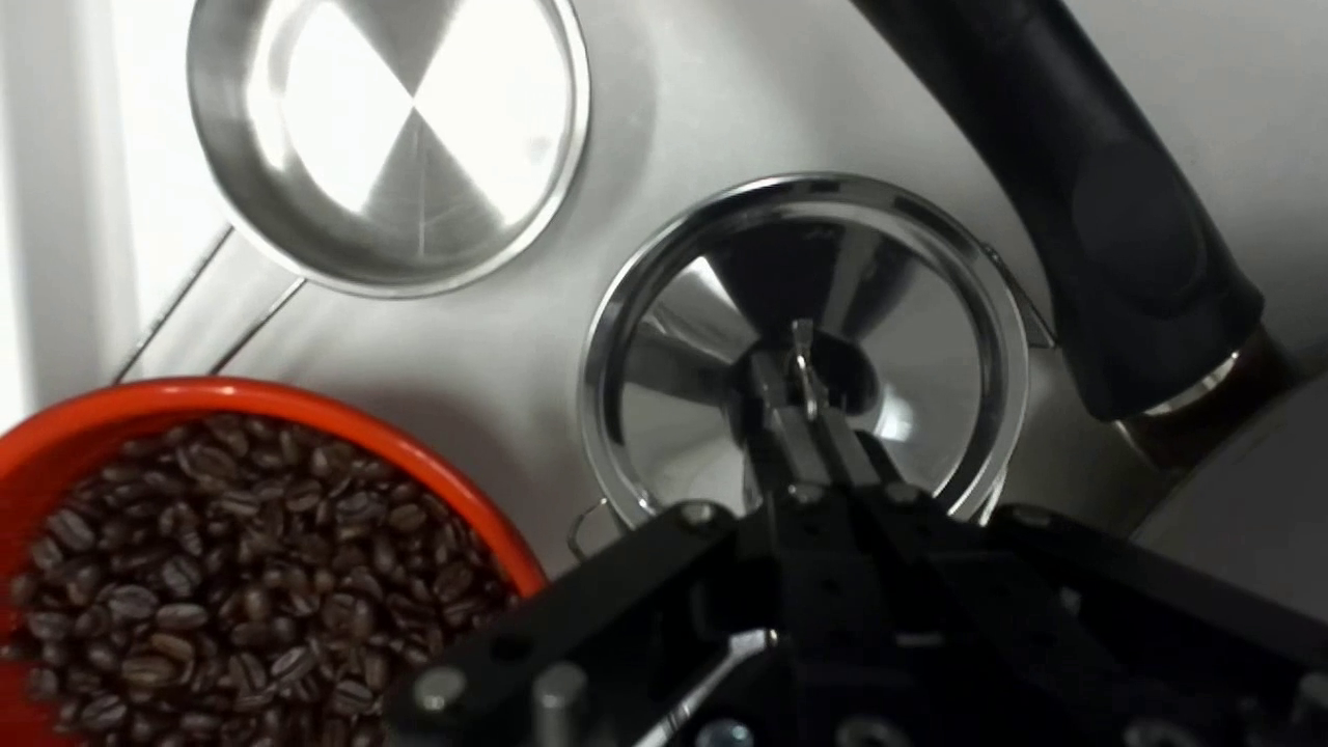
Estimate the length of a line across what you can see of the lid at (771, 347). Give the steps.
Actual size: about 10.5 cm
Endpoints: (585, 353), (1024, 341)
Size in pixels = sqrt((1024 - 585)^2 + (353 - 341)^2) = 439 px
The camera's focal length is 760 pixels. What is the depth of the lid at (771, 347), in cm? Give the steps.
Depth = focal length * actual size / size in pixels = 760 * 10.5 / 439 = 18.2 cm
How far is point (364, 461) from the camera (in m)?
0.196
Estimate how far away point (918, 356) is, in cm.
18.3
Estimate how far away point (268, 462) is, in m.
0.196
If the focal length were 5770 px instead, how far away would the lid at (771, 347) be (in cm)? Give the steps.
Depth = focal length * actual size / size in pixels = 5770 * 10.5 / 439 = 138.0 cm
